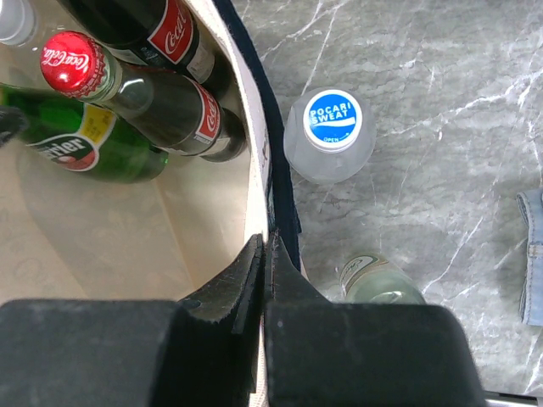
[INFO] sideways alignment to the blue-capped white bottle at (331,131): right 3 centimeters
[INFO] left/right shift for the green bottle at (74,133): left 13 centimeters
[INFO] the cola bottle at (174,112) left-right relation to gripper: left
